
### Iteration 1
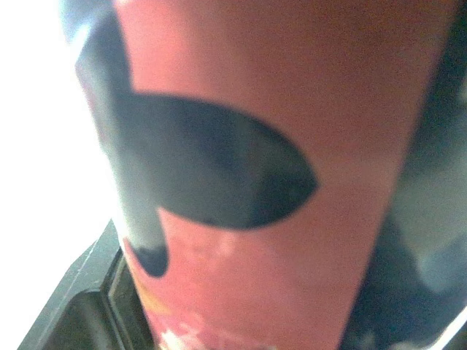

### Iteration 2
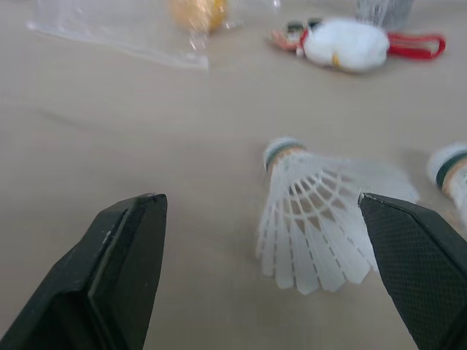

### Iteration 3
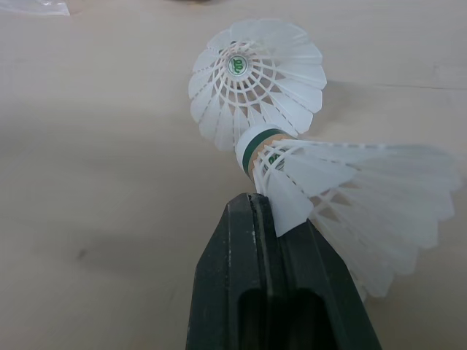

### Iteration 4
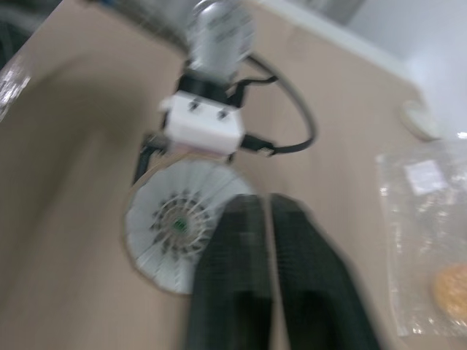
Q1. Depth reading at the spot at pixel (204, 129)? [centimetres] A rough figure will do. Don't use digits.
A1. eighteen centimetres

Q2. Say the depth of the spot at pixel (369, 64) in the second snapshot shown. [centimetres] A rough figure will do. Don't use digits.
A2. twenty-seven centimetres

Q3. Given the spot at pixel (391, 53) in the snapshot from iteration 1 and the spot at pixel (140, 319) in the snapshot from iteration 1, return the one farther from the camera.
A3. the spot at pixel (140, 319) in the snapshot from iteration 1

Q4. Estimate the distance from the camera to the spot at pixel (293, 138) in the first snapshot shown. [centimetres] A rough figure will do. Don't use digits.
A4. four centimetres

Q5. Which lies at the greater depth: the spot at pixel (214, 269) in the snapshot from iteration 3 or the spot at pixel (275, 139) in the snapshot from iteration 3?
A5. the spot at pixel (275, 139) in the snapshot from iteration 3

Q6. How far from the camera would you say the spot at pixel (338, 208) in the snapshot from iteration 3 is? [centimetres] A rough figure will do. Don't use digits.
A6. nine centimetres

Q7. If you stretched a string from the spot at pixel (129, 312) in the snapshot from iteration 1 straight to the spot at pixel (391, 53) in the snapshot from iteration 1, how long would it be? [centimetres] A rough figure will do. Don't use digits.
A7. seven centimetres

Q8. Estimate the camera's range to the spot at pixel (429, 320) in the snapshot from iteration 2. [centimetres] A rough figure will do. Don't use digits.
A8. seven centimetres

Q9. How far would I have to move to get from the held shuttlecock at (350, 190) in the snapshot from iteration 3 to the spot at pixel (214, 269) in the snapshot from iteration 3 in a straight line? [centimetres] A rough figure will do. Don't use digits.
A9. five centimetres

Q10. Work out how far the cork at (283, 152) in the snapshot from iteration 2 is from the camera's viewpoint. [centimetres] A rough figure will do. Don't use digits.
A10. eighteen centimetres

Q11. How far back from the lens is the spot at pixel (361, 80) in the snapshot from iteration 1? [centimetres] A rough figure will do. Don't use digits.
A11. three centimetres

